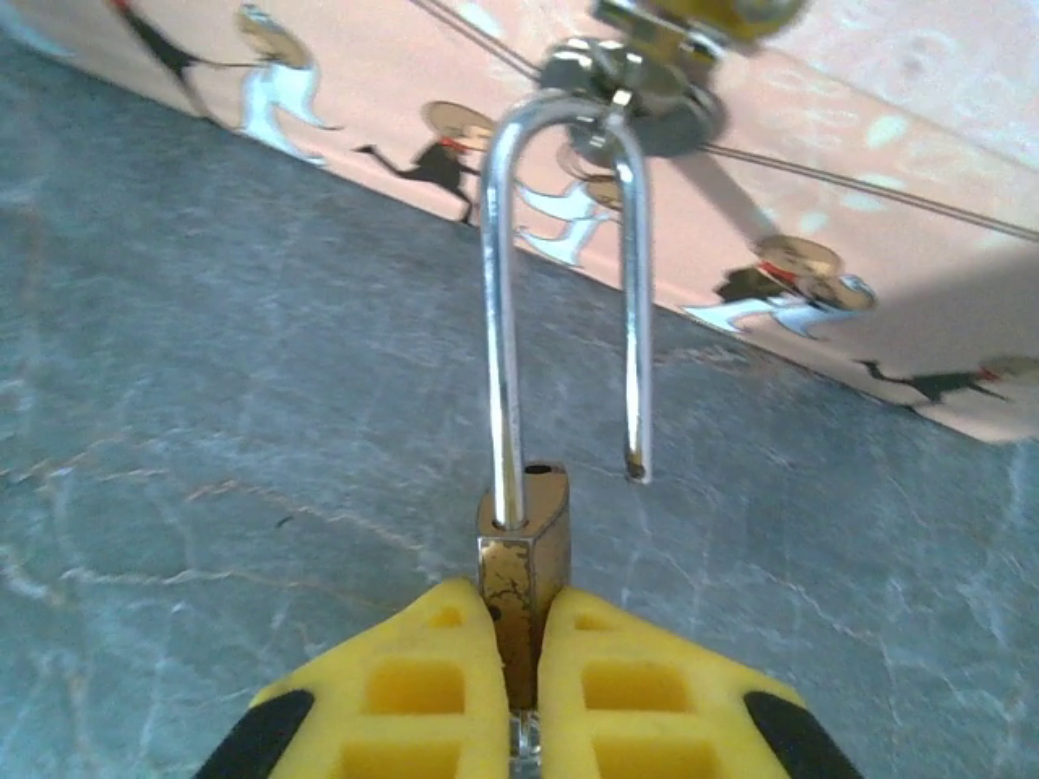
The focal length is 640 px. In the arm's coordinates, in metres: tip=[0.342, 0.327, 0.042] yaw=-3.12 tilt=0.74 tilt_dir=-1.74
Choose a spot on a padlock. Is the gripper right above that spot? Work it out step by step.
Padlock: at (523, 544)
Where the gripper would land: (506, 609)
Offset right in the picture ≈ -0.003 m
Offset up in the picture ≈ 0.011 m
Picture right, in the arm's axes = (cos(yaw), sin(yaw)) = (cos(-3.12), sin(-3.12)) = (-1.000, -0.022)
Picture up, in the arm's axes = (-sin(yaw), cos(yaw)) = (0.022, -1.000)
Move = offset right × picture right + offset up × picture up = -0.003 × (-1.000, -0.022) + 0.011 × (0.022, -1.000) = (0.003, -0.011) m
Target = tip + move = (0.342, 0.327) + (0.003, -0.011) = (0.345, 0.316) m
Length of the move = √(0.003² + (-0.011)²) = 0.011 m
Lined up (within 0.02 m)? 0.011 < 0.02, so yes
